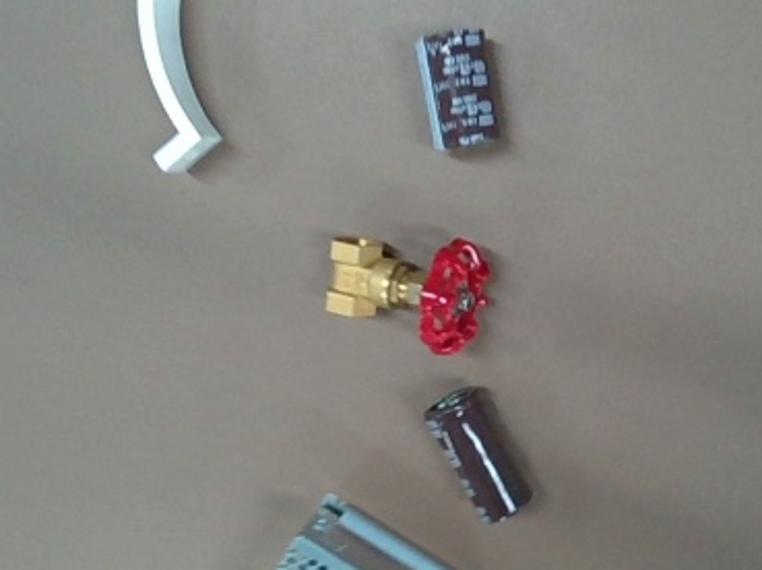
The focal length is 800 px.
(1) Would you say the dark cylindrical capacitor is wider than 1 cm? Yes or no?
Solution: yes
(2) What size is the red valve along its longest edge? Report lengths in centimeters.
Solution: 5.1
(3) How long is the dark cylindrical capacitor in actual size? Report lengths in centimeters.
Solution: 6.6
